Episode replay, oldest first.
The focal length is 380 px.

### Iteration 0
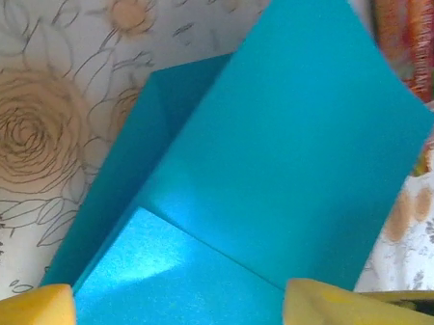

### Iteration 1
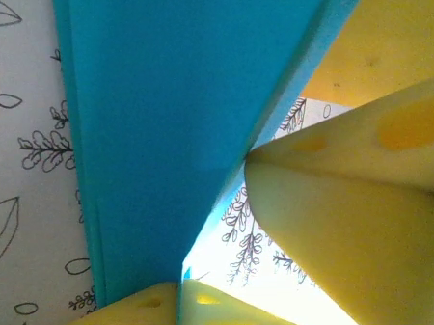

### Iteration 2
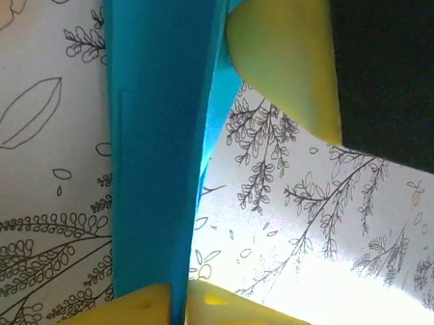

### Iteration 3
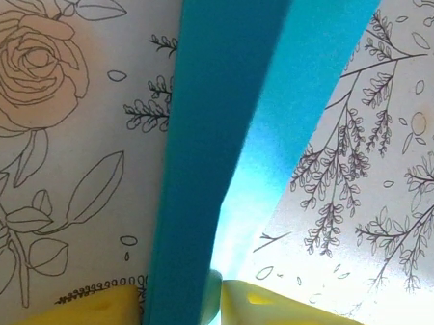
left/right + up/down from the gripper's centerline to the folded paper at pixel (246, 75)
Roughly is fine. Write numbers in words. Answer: Two centimetres right, five centimetres up.
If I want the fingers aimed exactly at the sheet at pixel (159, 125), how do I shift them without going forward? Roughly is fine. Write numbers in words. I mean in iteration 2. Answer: One centimetre left, four centimetres up.
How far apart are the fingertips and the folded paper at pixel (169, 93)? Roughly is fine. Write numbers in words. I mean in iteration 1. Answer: Five centimetres.
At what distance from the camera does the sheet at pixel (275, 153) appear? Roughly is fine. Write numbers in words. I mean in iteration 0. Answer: Thirteen centimetres.
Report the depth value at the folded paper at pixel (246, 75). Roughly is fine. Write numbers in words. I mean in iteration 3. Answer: Nine centimetres.
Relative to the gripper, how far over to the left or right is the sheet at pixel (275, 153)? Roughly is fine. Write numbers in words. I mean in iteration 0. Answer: Three centimetres right.
